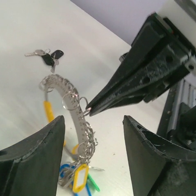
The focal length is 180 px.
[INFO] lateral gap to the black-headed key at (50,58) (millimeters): 109 left
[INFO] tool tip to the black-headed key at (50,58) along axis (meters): 0.265
